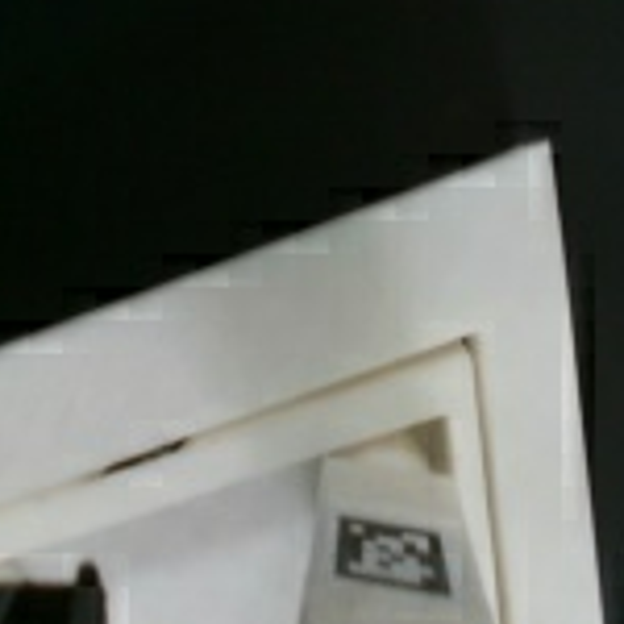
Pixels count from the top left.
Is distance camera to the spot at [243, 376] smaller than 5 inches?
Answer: no
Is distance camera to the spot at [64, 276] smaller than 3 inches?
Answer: no
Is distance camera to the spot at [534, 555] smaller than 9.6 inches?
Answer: yes
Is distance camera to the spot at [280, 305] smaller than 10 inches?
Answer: yes
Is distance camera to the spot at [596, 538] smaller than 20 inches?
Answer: yes
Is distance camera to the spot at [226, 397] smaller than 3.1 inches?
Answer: no
